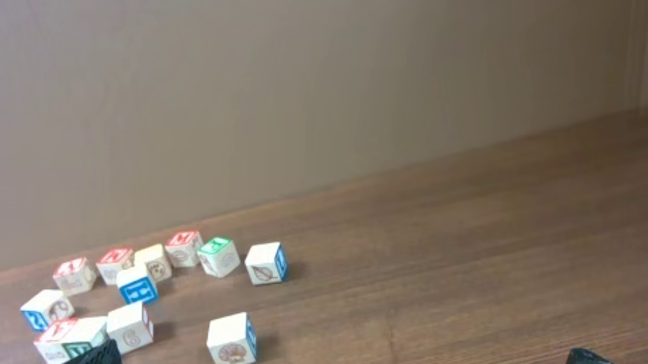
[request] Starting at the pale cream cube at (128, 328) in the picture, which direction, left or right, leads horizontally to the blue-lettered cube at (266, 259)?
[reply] Right
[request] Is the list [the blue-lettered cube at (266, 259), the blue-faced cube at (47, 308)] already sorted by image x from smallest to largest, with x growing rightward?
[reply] No
